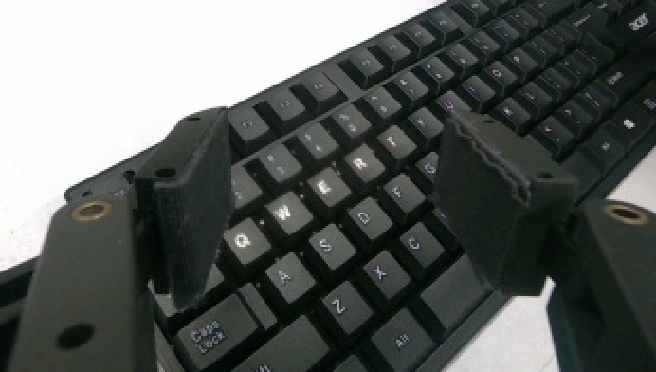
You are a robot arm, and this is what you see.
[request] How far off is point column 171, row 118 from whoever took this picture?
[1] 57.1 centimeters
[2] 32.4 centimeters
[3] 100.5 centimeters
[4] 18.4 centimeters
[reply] [4] 18.4 centimeters
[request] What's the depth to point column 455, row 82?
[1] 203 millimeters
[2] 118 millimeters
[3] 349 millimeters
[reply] [1] 203 millimeters
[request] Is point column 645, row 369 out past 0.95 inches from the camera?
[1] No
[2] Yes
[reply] [2] Yes
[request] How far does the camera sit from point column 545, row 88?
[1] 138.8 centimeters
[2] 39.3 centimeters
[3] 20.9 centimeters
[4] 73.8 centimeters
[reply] [3] 20.9 centimeters
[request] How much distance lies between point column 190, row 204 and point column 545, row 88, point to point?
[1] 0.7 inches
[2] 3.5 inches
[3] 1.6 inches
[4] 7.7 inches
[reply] [4] 7.7 inches
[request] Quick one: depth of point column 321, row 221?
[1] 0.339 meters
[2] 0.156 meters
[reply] [2] 0.156 meters
